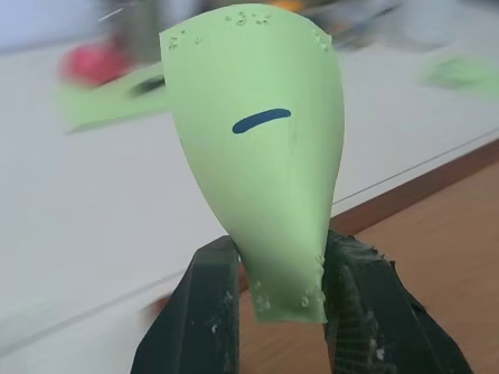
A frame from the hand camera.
The green note at (253, 74) has a width of three centimetres.
Measured along its longest side, the green note at (253, 74) is about seven centimetres.
Looking through the camera, the green note at (253, 74) is about nine centimetres away.
